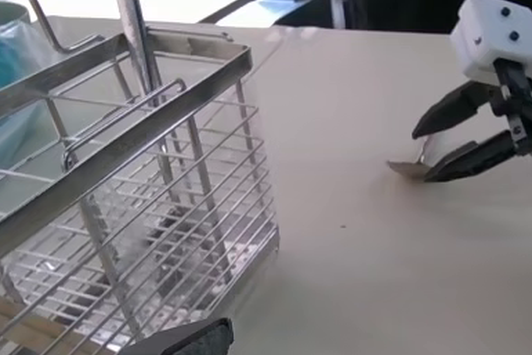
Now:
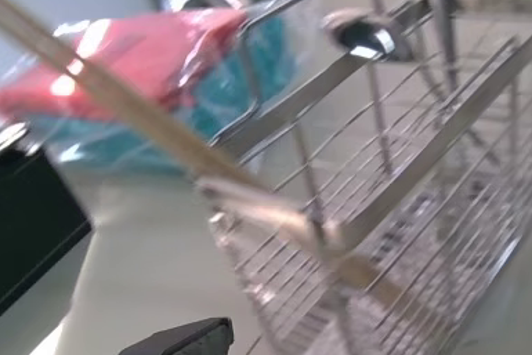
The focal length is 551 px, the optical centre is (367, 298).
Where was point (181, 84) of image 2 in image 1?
out of view
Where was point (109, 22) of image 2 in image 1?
out of view
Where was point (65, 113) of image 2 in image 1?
out of view
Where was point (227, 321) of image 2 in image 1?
on the gripper
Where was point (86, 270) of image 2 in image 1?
out of view
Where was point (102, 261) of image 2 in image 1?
out of view
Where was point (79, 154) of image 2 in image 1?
out of view
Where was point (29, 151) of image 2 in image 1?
out of view
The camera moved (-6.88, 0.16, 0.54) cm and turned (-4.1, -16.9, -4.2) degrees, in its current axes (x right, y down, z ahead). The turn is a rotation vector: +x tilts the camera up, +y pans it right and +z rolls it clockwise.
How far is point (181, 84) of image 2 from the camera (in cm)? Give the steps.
Match in image 1: out of view, so can't triangulate
Estimated depth ≈ 43.9 cm
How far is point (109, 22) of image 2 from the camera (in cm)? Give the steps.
Match in image 1: out of view, so can't triangulate
Estimated depth ≈ 55.7 cm
